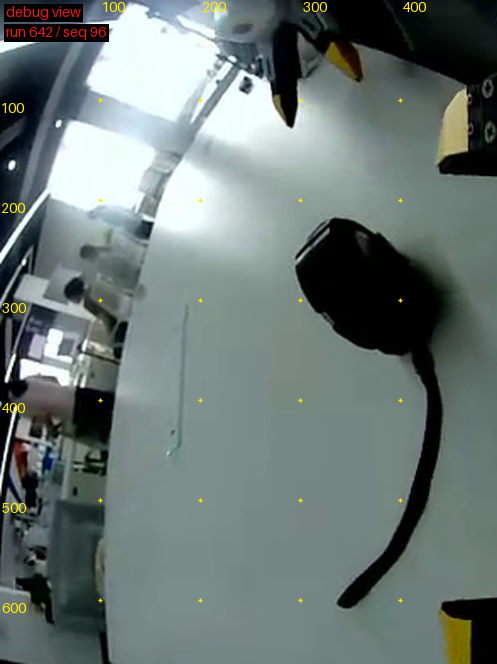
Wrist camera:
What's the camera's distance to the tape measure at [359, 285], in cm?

19.7

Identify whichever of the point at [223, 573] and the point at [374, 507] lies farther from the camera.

point at [223, 573]

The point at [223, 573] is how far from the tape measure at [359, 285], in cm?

32.6

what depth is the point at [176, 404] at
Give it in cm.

59.9

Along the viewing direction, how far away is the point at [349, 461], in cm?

24.2

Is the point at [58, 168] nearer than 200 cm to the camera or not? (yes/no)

No

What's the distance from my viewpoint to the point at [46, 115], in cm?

388.2

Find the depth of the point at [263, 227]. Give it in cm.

51.4

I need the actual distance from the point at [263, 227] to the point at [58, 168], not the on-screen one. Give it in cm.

574.2

